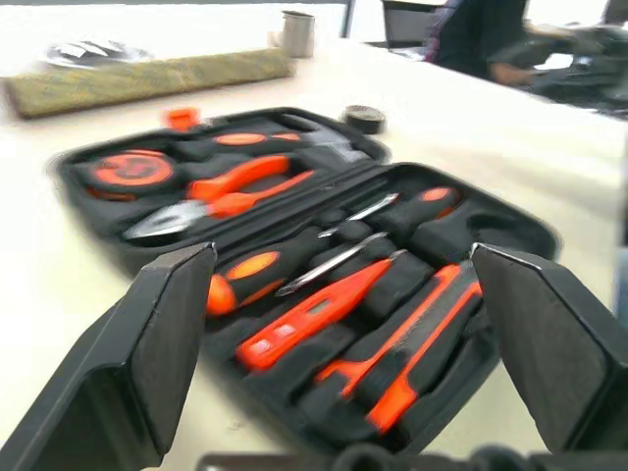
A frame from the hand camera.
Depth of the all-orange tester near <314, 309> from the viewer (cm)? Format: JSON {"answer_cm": 19.5}
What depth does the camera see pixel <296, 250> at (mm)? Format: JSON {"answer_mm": 227}
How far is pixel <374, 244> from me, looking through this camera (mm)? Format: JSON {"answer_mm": 245}
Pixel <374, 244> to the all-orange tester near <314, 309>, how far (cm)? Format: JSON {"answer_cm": 7.0}
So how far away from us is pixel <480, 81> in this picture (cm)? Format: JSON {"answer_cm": 75.7}
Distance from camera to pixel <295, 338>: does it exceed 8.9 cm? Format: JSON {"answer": true}
